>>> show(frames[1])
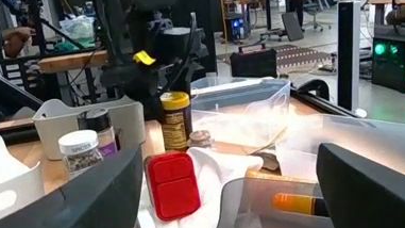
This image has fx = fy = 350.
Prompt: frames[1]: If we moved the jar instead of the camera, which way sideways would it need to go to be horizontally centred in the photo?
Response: Right.

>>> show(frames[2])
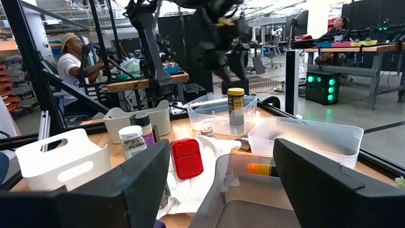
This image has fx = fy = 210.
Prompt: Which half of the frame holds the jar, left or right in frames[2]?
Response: Left.

